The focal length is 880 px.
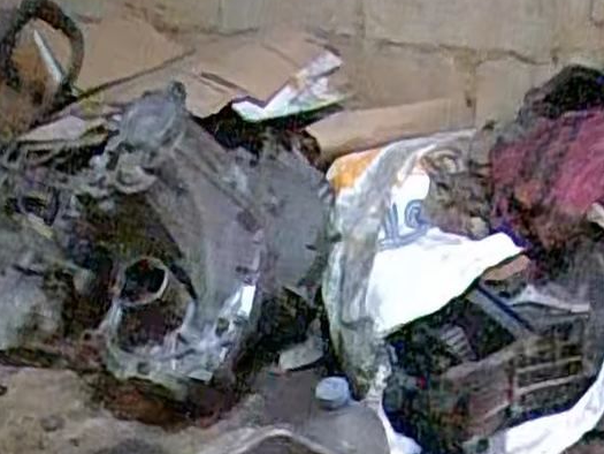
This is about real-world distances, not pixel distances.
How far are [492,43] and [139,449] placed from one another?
37.78 inches

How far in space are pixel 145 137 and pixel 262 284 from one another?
297 millimetres

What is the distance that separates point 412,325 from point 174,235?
1.142ft

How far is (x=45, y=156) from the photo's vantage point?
58.95 inches

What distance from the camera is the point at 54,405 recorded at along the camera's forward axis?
1346mm

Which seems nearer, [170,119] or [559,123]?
[170,119]

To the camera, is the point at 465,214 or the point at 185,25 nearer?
the point at 465,214

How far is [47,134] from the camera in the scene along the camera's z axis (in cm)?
162.5

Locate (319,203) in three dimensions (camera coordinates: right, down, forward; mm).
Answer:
(28, -39, 1453)

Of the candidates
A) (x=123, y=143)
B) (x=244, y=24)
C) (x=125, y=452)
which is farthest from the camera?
(x=244, y=24)

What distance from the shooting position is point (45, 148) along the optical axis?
60.64 inches

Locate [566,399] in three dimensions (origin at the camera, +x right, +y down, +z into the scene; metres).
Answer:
(0.358, 0.233, 1.213)

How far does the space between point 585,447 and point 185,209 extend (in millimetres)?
617

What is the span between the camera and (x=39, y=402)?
4.447 feet

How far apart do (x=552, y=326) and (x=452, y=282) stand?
0.470 ft

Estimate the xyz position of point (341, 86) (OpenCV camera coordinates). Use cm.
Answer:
(7.3, -26.4, 166.9)

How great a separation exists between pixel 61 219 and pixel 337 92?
61.7 centimetres

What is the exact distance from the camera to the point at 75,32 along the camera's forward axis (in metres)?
1.738

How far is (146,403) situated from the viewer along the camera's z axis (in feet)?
4.276

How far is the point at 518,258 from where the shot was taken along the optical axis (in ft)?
3.871

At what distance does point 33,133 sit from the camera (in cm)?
161.9

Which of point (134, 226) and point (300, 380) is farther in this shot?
point (300, 380)

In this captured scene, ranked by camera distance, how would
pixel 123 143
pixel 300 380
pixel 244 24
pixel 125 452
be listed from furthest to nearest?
pixel 244 24 > pixel 300 380 > pixel 125 452 > pixel 123 143
